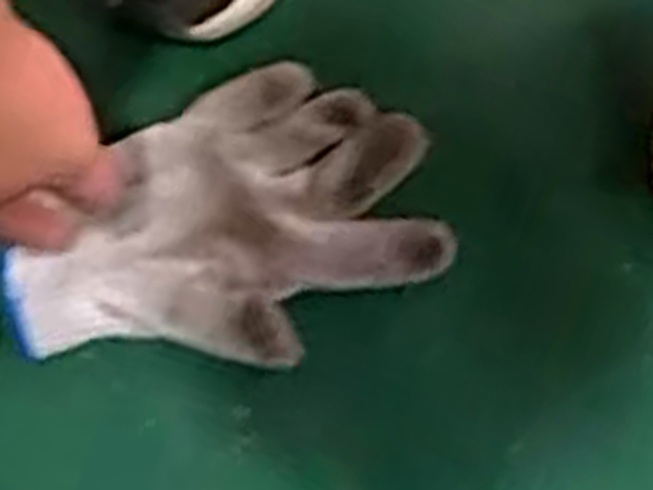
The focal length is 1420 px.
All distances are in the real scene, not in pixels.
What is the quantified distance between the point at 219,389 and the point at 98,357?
0.185ft

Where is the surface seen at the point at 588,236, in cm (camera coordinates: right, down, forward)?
(12.2, -0.4, 66.7)

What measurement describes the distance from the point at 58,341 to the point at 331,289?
0.12 m

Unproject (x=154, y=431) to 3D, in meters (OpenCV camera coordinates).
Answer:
(-0.075, 0.081, 0.624)

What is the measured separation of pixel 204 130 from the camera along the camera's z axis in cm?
66.6

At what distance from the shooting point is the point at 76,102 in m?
0.54

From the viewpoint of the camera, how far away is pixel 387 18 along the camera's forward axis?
2.365ft

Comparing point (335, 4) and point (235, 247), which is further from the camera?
point (335, 4)

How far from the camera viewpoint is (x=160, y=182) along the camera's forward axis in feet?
2.16

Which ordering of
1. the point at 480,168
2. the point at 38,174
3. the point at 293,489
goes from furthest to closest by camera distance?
1. the point at 480,168
2. the point at 293,489
3. the point at 38,174

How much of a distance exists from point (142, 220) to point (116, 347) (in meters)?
0.06

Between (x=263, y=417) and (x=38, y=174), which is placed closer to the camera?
(x=38, y=174)

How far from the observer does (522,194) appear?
67.7 centimetres

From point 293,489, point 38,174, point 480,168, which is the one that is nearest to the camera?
point 38,174

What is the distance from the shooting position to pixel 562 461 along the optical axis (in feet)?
2.06

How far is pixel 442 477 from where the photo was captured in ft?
2.05

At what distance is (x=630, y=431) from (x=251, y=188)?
0.20m

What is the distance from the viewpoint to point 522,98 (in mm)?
700

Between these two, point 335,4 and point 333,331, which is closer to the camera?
point 333,331

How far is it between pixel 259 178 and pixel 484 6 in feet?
0.52

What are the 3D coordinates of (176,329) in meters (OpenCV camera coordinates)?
(-0.067, 0.037, 0.634)

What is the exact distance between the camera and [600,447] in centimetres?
63.1

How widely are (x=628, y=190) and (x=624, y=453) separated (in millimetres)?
125
